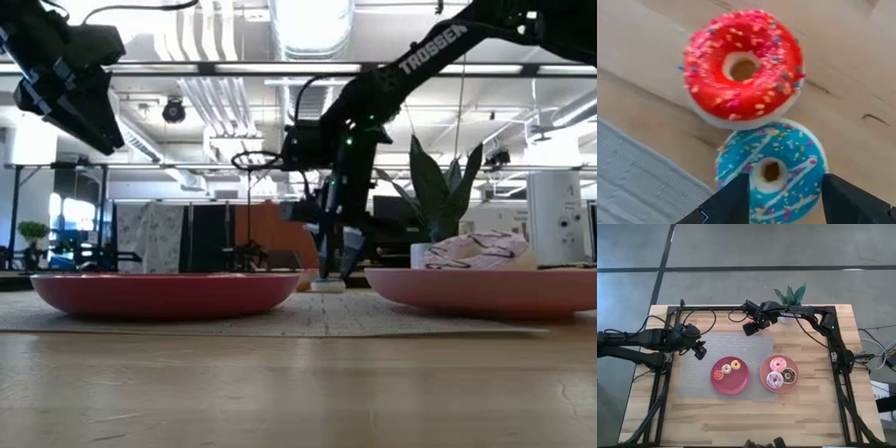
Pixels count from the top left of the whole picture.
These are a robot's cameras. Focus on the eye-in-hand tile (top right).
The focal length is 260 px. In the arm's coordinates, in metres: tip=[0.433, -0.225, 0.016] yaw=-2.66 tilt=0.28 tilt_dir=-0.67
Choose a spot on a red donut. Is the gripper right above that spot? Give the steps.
Red donut: pixel (743, 68)
Where the gripper would land: (792, 189)
Gap right in the picture ≈ -0.020 m
Gap up in the picture ≈ 0.049 m
Picture right, in the arm's axes = (cos(yaw), sin(yaw)) = (cos(-2.66), sin(-2.66)) = (-0.886, -0.463)
Picture up, in the arm's axes = (-sin(yaw), cos(yaw)) = (0.463, -0.886)
Move = gap right · picture right + gap up · picture up = -0.020 · (-0.886, -0.463) + 0.049 · (0.463, -0.886) = (0.040, -0.034) m
New position = tip + move = (0.433, -0.225) + (0.040, -0.034) = (0.473, -0.259) m
Distance to move = √(0.040² + (-0.034)²) = 0.052 m
Lined up (within 0.02 m)? 0.052 ≥ 0.02, so no
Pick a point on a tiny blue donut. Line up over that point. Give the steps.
Tiny blue donut: pixel (771, 174)
Where the gripper would land: (792, 189)
Gap right in the picture ≈ -0.009 m
Gap up in the picture ≈ 0.005 m
Picture right, in the arm's axes = (cos(yaw), sin(yaw)) = (cos(-2.66), sin(-2.66)) = (-0.886, -0.463)
Picture up, in the arm's axes = (-sin(yaw), cos(yaw)) = (0.463, -0.886)
Move = gap right · picture right + gap up · picture up = -0.009 · (-0.886, -0.463) + 0.005 · (0.463, -0.886) = (0.010, 0.000) m
New position = tip + move = (0.433, -0.225) + (0.010, 0.000) = (0.443, -0.225) m
Distance to move = √(0.010² + 0.000²) = 0.010 m
Lined up to begin with (within 0.02 m)? 0.010 < 0.02, so yes
